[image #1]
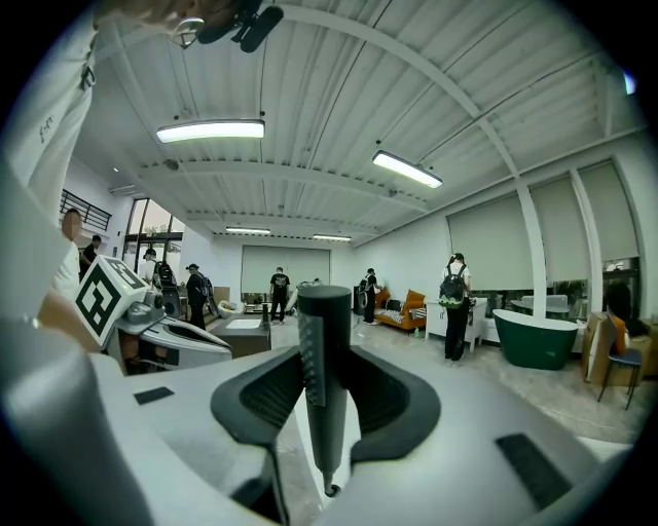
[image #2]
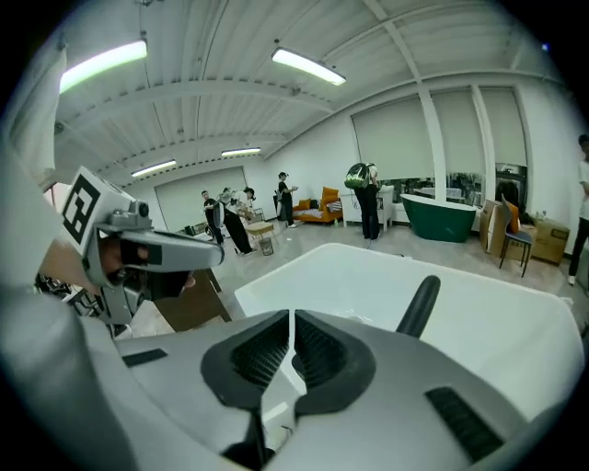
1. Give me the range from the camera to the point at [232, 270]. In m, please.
2.1 m.
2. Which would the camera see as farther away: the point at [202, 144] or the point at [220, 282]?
The point at [202, 144].
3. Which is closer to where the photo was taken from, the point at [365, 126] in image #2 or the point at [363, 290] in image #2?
The point at [363, 290] in image #2.
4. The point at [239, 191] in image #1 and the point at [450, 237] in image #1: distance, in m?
4.3 m.
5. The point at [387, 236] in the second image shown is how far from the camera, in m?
2.1 m.
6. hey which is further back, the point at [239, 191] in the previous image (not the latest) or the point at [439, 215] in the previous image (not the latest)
The point at [439, 215] in the previous image (not the latest).
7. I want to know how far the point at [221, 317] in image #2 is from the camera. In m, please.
1.2 m.
